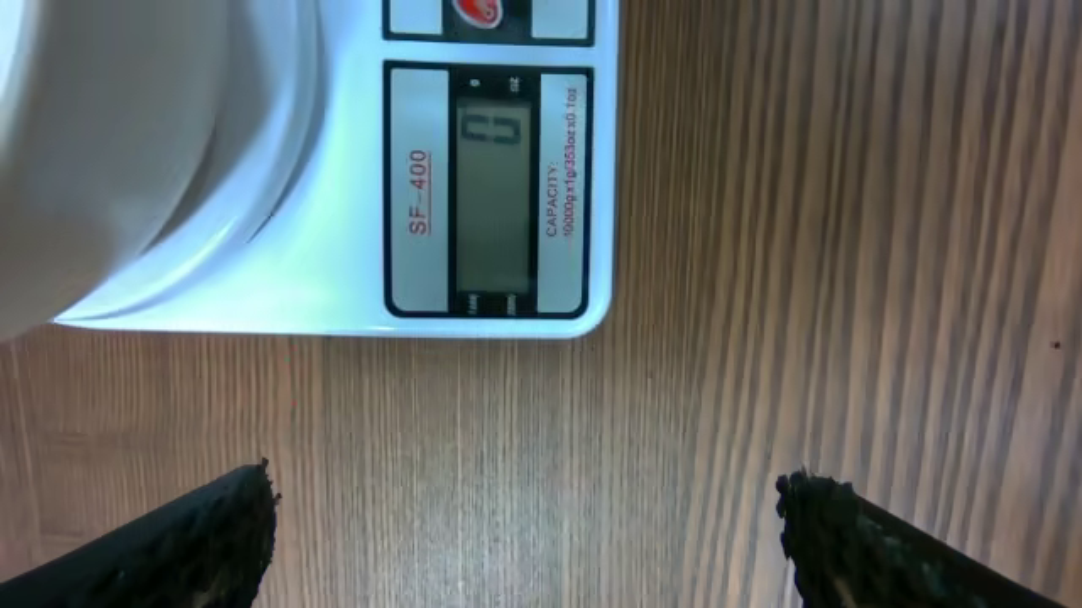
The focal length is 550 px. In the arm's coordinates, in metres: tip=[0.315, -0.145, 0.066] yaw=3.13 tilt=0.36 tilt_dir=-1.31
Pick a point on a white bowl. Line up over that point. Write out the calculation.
White bowl: pixel (110, 61)
Spot straight below the gripper: (564, 385)
Offset right in the image ≈ -0.061 m
Offset up in the image ≈ 0.069 m
Image right, in the arm's axes = (cos(yaw), sin(yaw)) = (cos(3.13), sin(3.13)) = (-1.000, 0.012)
Image up, in the arm's axes = (-sin(yaw), cos(yaw)) = (-0.012, -1.000)
Move = offset right * image right + offset up * image up = -0.061 * (-1.000, 0.012) + 0.069 * (-0.012, -1.000) = (0.060, -0.070) m
Goal = tip + move = (0.315, -0.145) + (0.060, -0.070) = (0.375, -0.215) m
Distance to move = sqrt(0.060^2 + (-0.070)^2) = 0.092 m
Lined up before moving (within 0.02 m)? 0.092 >= 0.02, so no
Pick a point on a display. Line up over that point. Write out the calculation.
Display: pixel (494, 146)
Spot straight below the gripper: (564, 385)
Offset right in the image ≈ -0.019 m
Offset up in the image ≈ 0.070 m
Image right, in the arm's axes = (cos(yaw), sin(yaw)) = (cos(3.13), sin(3.13)) = (-1.000, 0.012)
Image up, in the arm's axes = (-sin(yaw), cos(yaw)) = (-0.012, -1.000)
Move = offset right * image right + offset up * image up = -0.019 * (-1.000, 0.012) + 0.070 * (-0.012, -1.000) = (0.018, -0.070) m
Goal = tip + move = (0.315, -0.145) + (0.018, -0.070) = (0.333, -0.215) m
Distance to move = sqrt(0.018^2 + (-0.070)^2) = 0.072 m
Lined up before moving (within 0.02 m)? 0.072 >= 0.02, so no
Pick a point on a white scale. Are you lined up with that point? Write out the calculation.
White scale: pixel (396, 211)
Spot straight below the gripper: (564, 385)
Offset right in the image ≈ -0.045 m
Offset up in the image ≈ 0.052 m
Image right, in the arm's axes = (cos(yaw), sin(yaw)) = (cos(3.13), sin(3.13)) = (-1.000, 0.012)
Image up, in the arm's axes = (-sin(yaw), cos(yaw)) = (-0.012, -1.000)
Move = offset right * image right + offset up * image up = -0.045 * (-1.000, 0.012) + 0.052 * (-0.012, -1.000) = (0.044, -0.053) m
Goal = tip + move = (0.315, -0.145) + (0.044, -0.053) = (0.359, -0.198) m
Distance to move = sqrt(0.044^2 + (-0.053)^2) = 0.069 m
Lined up (within 0.02 m)? 0.069 >= 0.02, so no
